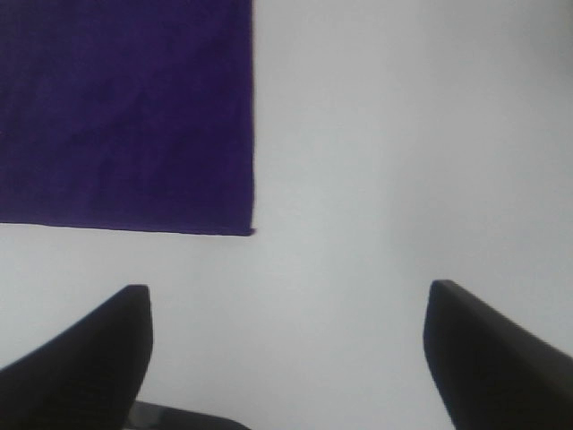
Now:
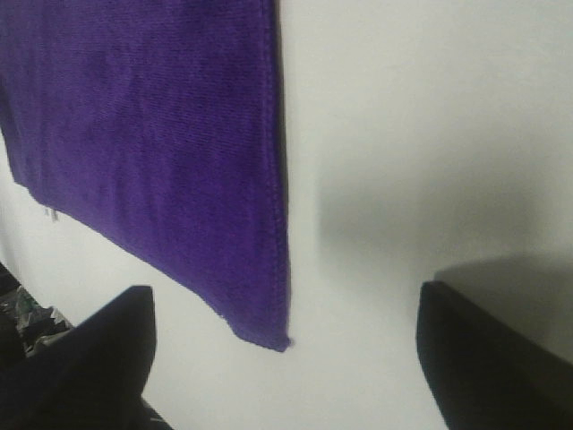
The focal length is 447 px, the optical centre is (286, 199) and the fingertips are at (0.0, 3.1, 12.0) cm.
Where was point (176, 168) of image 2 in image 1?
[171, 144]
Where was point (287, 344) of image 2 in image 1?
[252, 232]
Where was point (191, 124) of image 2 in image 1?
[188, 115]
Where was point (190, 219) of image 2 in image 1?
[177, 177]
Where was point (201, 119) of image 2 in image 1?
[198, 110]
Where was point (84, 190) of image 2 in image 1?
[47, 191]
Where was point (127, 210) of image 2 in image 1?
[107, 191]
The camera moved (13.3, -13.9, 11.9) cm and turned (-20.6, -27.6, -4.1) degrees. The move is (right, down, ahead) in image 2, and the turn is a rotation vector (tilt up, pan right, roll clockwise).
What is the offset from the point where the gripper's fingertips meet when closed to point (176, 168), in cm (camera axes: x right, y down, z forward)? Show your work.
In image 1: (171, 144)
Lens distortion: small
Without the rotation = (171, 144) rotated by (20.6, 27.6, 4.1) degrees = (404, -38)
Parallax in x = 404 - 176 = 228 px
Pixels from centre = 404 - 286 = 118 px
Depth = (focal length × move right - pixels from centre × move ahead) / parallax = (447 × 13.3 - 118 × 11.9) / 228 = (5945.1 - 1404.2) / 228 = 4540.9 / 228 = 19.9 cm
Right of the camera = (x - centre x) × depth / focal length = (176 - 286) × 19.9 / 447 = -4.9 cm
Down from the camera = (y - centre y) × depth / focal length = (168 - 199) × 19.9 / 447 = -1.4 cm
Offset = (right, down, depth) - fingertips = (-4.9, -1.4, 19.9) - (0.0, 3.1, 12.0) = (-4.9, -4.5, 7.9) cm
Is that point where the fingertips would close? no
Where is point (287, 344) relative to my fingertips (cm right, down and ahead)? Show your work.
In image 1: (252, 232)
Lens distortion: small
Without the rotation = (252, 232) rotated by (20.6, 27.6, 4.1) degrees = (488, 66)
Parallax in y = 66 - 344 = -278 px
Pixels from centre = 66 - 199 = -133 px
Depth = (focal length × move down - pixels from centre × move ahead) / parallax = (447 × (-13.9) - (-133) × 11.9) / (-278) = (-6213.3 - (-1582.7)) / (-278) = -4630.6 / (-278) = 16.7 cm
Right of the camera = (x - centre x) × depth / focal length = (287 - 286) × 16.7 / 447 = 0.0 cm
Down from the camera = (y - centre y) × depth / focal length = (344 - 199) × 16.7 / 447 = 5.4 cm
Offset = (right, down, depth) - fingertips = (0.0, 5.4, 16.7) - (0.0, 3.1, 12.0) = (0.0, 2.3, 4.7) cm
Is that point where the fingertips would close? no
